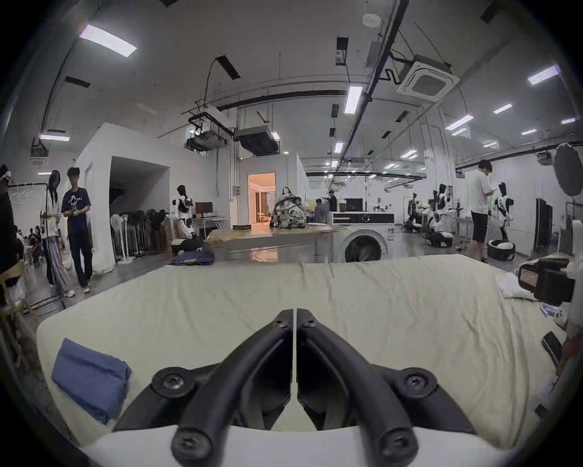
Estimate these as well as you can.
As seen in the photo, which lies farther from the camera: the spot at (277, 268) or the spot at (254, 112)?
spot at (254, 112)
Estimate how far from the lens the spot at (288, 299) is. Answer in meters. Just the number.
0.57
Please tell me whether the spot at (253, 156) or the spot at (273, 219) is farther from the camera.
spot at (253, 156)
Guess how far the spot at (284, 201) is from the lens. Answer in meters. Just the number.
1.37
Give an estimate of the distance between the spot at (288, 299) and the spot at (284, 201). Answer in meters. Just the number.
0.93
In this picture, how far from the camera is the spot at (257, 149)? Answer in meters. Just the number.
5.66
